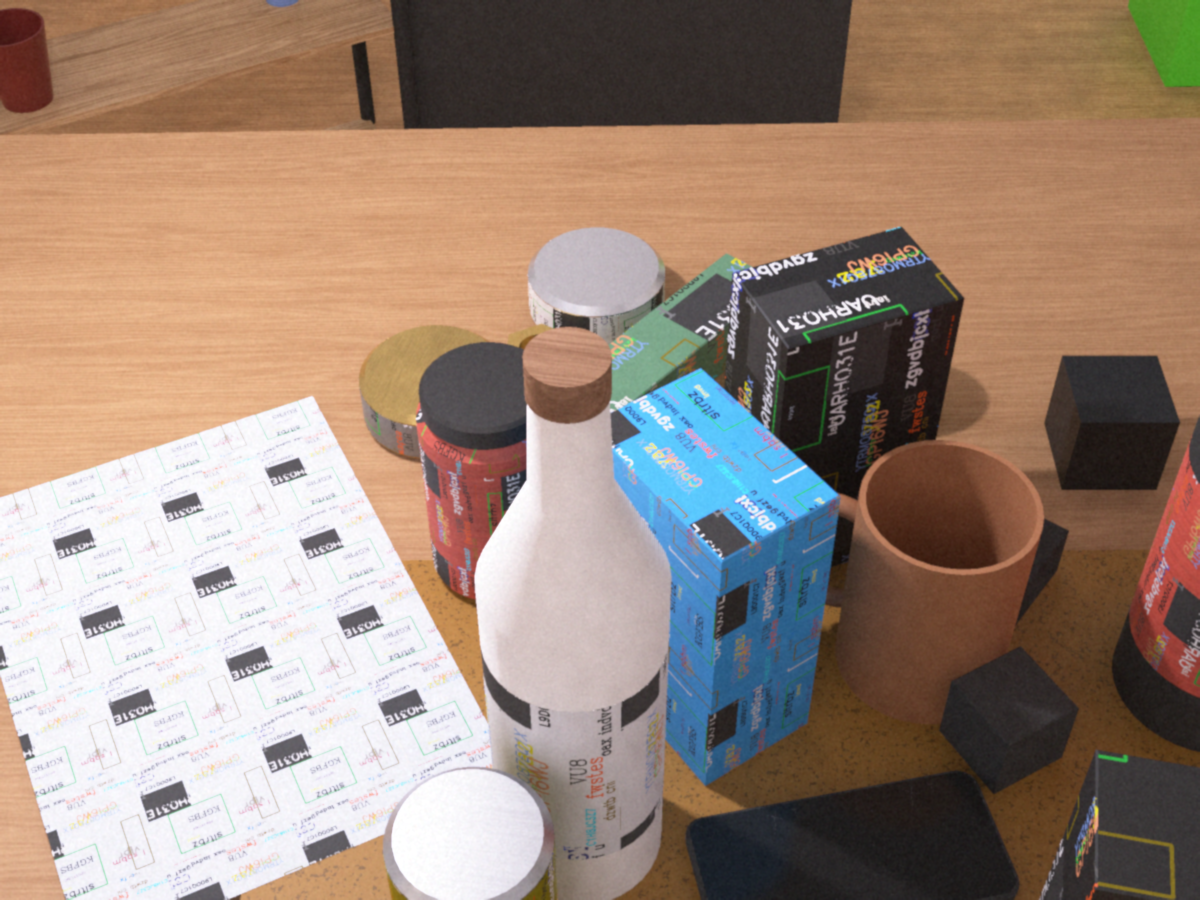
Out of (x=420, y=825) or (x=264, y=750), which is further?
(x=264, y=750)

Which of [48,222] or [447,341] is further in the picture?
[48,222]

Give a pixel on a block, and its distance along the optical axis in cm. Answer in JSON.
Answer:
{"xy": [1110, 422], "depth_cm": 87.9}

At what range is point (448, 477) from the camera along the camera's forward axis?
791 millimetres

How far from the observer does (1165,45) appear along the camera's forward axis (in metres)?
2.454

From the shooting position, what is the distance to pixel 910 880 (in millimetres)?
734

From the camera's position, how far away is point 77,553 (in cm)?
88.4

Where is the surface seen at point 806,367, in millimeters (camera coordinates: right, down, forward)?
(96, -38, 753)

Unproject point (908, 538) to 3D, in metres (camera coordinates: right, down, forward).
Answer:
(0.157, 0.045, 0.826)

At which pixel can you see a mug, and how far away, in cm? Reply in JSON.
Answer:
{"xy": [921, 605], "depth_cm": 74.1}

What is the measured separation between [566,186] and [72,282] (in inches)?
13.11

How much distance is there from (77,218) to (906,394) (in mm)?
599

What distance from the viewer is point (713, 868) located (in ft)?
2.425

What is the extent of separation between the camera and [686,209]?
1099mm

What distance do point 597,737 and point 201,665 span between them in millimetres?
276

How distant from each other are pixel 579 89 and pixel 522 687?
1.686 meters

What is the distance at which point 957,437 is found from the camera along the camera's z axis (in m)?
0.946

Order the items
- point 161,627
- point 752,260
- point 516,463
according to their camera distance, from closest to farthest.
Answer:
point 516,463
point 161,627
point 752,260

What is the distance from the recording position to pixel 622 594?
0.600 meters
